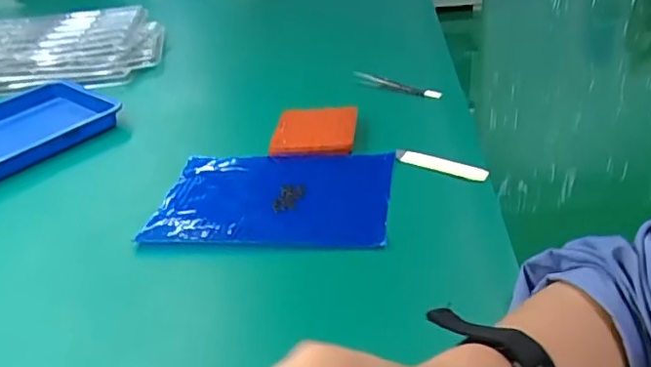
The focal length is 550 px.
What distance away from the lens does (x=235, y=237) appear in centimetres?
48.6

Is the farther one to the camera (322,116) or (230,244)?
(322,116)

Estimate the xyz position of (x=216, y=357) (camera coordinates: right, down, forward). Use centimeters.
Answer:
(-7.5, 12.2, 39.0)

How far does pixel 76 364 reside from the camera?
397mm

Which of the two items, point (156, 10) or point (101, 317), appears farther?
point (156, 10)

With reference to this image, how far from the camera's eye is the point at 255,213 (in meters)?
0.53

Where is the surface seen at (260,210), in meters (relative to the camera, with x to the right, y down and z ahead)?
(-0.061, 0.026, 0.528)

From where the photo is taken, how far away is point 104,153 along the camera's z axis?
0.69 m

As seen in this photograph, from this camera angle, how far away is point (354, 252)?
46.1cm

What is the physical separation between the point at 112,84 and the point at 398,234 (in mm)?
559

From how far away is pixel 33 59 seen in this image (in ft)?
2.71

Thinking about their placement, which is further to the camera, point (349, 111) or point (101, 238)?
point (349, 111)

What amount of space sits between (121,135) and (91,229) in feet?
0.67

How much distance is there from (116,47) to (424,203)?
563 millimetres

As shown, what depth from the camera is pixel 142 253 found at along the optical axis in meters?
0.50

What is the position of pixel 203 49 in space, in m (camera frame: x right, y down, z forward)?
(-0.292, -0.325, 1.370)

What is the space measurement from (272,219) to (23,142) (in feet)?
1.15

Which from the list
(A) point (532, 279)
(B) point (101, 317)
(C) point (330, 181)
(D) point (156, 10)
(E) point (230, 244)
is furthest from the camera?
(D) point (156, 10)

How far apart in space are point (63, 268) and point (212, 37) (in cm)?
96.4

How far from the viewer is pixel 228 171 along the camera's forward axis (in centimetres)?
58.9

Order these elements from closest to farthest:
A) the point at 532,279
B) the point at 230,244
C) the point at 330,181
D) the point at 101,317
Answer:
the point at 532,279, the point at 101,317, the point at 230,244, the point at 330,181

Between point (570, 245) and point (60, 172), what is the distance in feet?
1.76

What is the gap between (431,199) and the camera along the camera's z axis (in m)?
0.50
